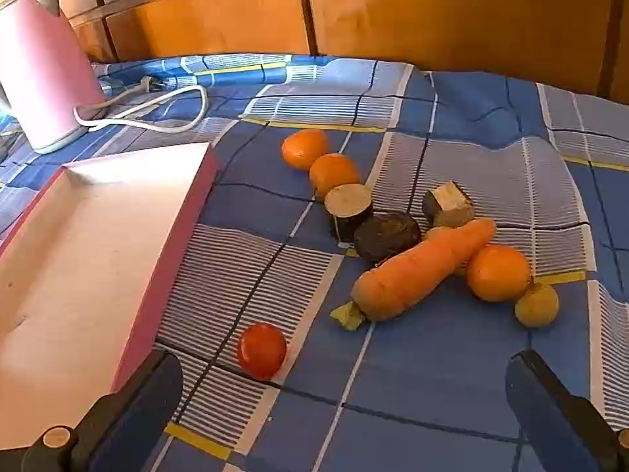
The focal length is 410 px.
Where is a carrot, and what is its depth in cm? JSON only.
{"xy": [411, 274], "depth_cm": 22.4}
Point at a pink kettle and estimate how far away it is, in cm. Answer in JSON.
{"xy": [31, 64], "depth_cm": 40.0}
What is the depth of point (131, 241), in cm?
30.2
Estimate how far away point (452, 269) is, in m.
0.231
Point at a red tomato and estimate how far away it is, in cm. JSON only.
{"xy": [261, 342], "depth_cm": 20.7}
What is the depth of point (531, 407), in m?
0.085
